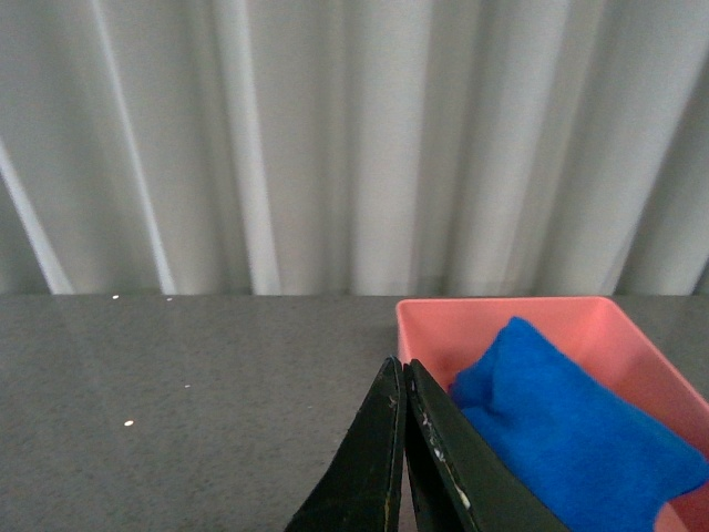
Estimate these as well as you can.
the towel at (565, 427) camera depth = 32.4 cm
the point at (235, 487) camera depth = 40.9 cm
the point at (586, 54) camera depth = 51.6 cm
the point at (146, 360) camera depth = 55.2 cm
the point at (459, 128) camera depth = 57.4 cm
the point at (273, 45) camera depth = 48.5 cm
